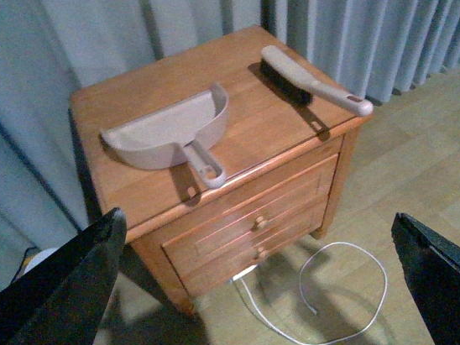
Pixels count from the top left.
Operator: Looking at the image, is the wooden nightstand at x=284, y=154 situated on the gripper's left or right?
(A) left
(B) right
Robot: B
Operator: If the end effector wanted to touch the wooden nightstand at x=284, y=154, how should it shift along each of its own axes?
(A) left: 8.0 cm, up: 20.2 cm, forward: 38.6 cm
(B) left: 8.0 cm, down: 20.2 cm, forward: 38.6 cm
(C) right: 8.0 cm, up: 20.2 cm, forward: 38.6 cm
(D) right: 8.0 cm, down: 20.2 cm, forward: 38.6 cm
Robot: D
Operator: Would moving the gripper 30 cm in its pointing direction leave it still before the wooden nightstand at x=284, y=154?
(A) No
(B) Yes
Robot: B
